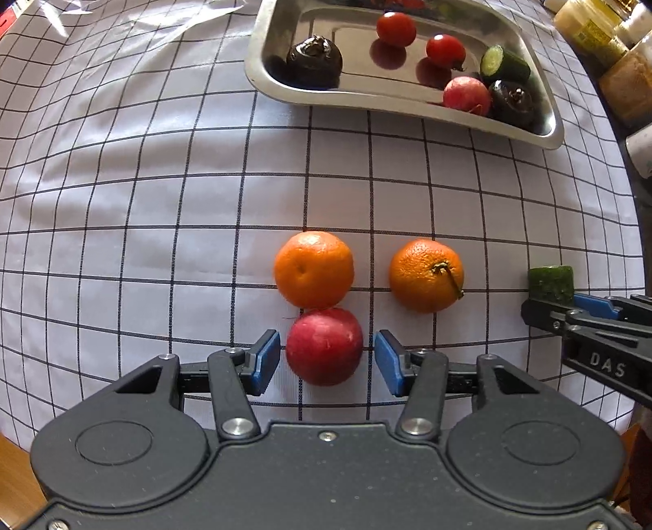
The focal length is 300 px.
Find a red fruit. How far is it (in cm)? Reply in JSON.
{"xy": [324, 339], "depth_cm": 13.5}
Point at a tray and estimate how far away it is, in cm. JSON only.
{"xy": [284, 23], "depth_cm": 18.9}
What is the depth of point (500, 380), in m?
0.08
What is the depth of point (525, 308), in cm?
17.8
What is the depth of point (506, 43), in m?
0.21
